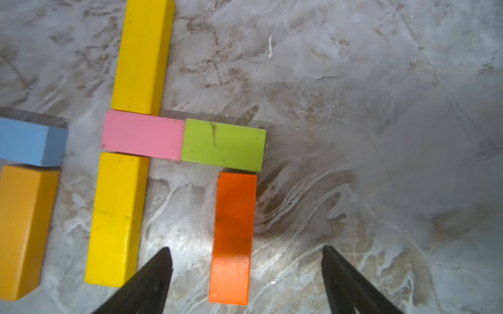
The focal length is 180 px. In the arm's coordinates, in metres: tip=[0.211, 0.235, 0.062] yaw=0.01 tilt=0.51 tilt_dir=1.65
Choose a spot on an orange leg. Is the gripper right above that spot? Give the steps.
Orange leg: at (234, 236)
Spot straight below the gripper: (250, 232)
Error right in the image ≈ -0.012 m
Error up in the image ≈ -0.003 m
Image right, in the arm's axes = (cos(yaw), sin(yaw)) = (cos(0.01), sin(0.01)) = (1.000, 0.010)
Image up, in the arm's axes = (-sin(yaw), cos(yaw)) = (-0.010, 1.000)
Move = error right × image right + error up × image up = -0.012 × (1.000, 0.010) + (-0.003) × (-0.010, 1.000) = (-0.012, -0.003) m
New position = tip + move = (0.211, 0.235) + (-0.012, -0.003) = (0.199, 0.232) m
Distance to move = √((-0.012)² + (-0.003)²) = 0.012 m
Lined up (within 0.02 m)? 0.012 < 0.02, so yes
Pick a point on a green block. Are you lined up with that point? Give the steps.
Green block: at (223, 145)
Spot straight below the gripper: (250, 232)
Error right in the image ≈ -0.020 m
Error up in the image ≈ 0.059 m
Image right, in the arm's axes = (cos(yaw), sin(yaw)) = (cos(0.01), sin(0.01)) = (1.000, 0.010)
Image up, in the arm's axes = (-sin(yaw), cos(yaw)) = (-0.010, 1.000)
Move = error right × image right + error up × image up = -0.020 × (1.000, 0.010) + 0.059 × (-0.010, 1.000) = (-0.021, 0.059) m
New position = tip + move = (0.211, 0.235) + (-0.021, 0.059) = (0.190, 0.294) m
Distance to move = √((-0.021)² + 0.059²) = 0.063 m
Lined up (within 0.02 m)? 0.063 ≥ 0.02, so no
